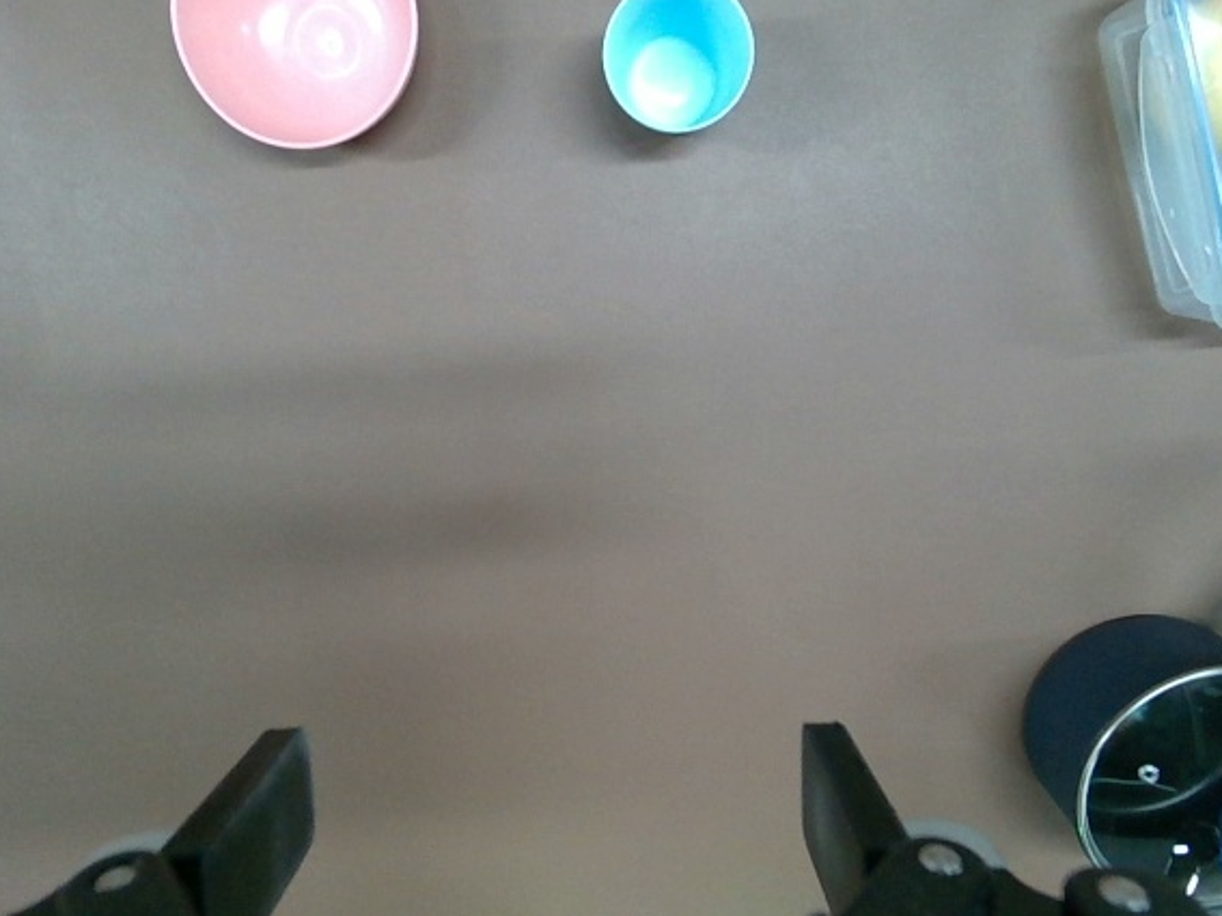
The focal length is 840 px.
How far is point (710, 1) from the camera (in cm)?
44.1
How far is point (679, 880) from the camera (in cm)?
61.7
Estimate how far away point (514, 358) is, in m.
0.538
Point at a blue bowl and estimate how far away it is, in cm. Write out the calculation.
Location: (679, 35)
Edge pixels: (604, 52), (753, 52)
Apparent size = 753 - 604 = 149 px
Actual size ~ 8.0 cm
Distance from the camera = focal length * actual size / apparent size = 840 * 8.0 / 149 = 45.1 cm
